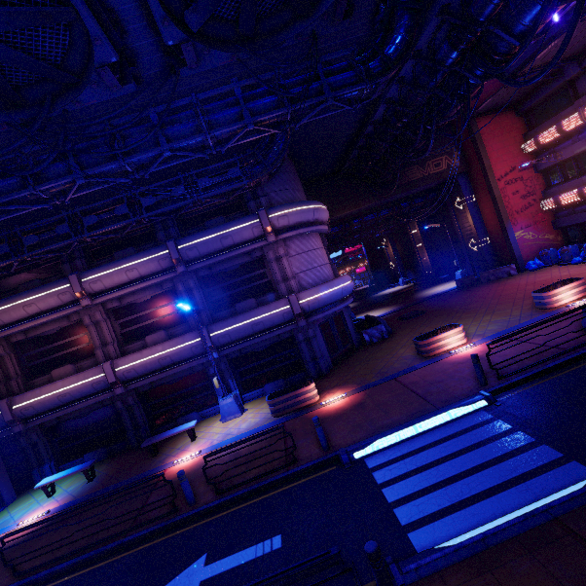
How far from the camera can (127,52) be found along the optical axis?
26.6 feet

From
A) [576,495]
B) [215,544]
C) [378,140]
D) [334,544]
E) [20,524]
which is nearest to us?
[576,495]

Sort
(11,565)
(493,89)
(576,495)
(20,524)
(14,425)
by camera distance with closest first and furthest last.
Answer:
1. (576,495)
2. (11,565)
3. (20,524)
4. (14,425)
5. (493,89)

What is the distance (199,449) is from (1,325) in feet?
38.5

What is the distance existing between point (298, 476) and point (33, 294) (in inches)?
594

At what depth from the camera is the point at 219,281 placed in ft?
56.1

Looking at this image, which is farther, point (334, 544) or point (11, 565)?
point (11, 565)

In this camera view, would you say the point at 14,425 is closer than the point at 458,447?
No

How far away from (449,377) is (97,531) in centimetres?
1237

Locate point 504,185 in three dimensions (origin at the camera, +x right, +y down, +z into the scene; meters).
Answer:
(16.62, -8.42, 24.44)

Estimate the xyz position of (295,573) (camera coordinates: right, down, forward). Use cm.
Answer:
(4, 410, 451)

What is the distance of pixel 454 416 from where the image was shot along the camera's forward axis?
9.21 meters

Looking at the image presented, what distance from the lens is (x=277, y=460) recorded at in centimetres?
1004

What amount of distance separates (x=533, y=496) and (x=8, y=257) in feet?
61.5

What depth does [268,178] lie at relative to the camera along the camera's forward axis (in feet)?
46.6

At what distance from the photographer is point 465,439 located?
26.8 feet

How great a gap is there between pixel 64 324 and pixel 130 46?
45.2 feet

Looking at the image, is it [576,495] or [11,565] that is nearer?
[576,495]

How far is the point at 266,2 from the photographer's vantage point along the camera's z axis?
789 cm

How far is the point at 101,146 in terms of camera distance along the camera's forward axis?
9253 millimetres

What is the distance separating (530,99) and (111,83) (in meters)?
28.4

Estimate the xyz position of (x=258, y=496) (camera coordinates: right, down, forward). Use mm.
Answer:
(-989, 5857, 8901)

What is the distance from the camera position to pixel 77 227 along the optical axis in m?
13.2
